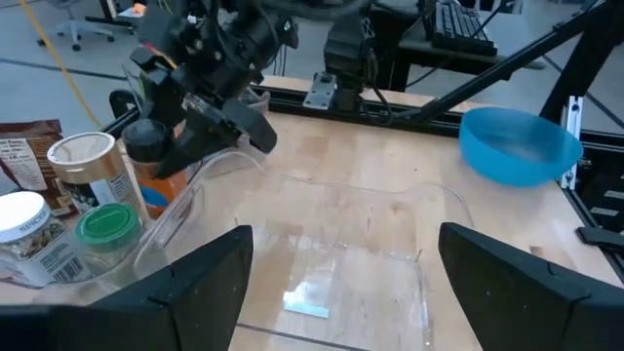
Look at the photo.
Relative to the gripper's fingertips, the closer of the spice jar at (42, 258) and the label is the spice jar.
the location of the cork lid at (85, 146) relative to the label at (18, 156), in camera left/right, up/down, forward/back: 86 millimetres to the right, 8 millimetres up and 21 millimetres back
